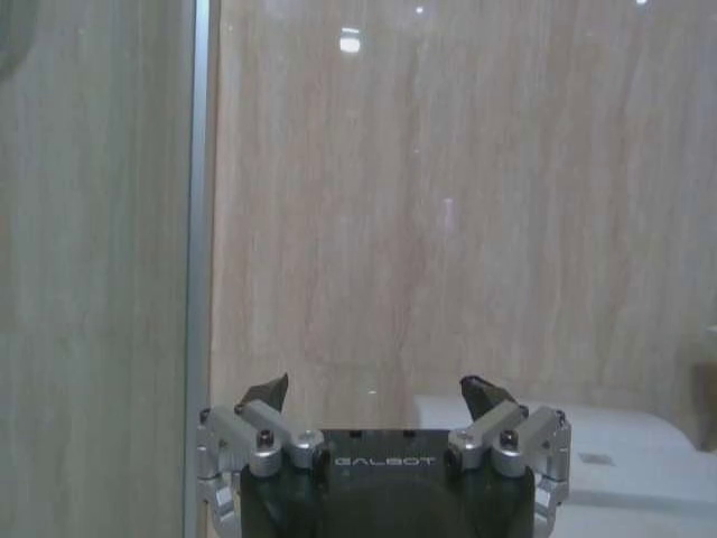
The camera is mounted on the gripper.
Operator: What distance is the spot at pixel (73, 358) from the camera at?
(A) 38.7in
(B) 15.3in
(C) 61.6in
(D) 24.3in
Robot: D
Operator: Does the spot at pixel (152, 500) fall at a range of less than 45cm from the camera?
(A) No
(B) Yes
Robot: A
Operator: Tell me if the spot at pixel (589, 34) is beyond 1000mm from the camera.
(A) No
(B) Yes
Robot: A
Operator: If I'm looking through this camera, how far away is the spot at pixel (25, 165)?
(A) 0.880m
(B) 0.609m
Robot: B
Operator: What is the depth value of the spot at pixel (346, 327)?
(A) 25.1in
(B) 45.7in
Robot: A
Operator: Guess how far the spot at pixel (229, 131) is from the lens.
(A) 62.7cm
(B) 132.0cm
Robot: A
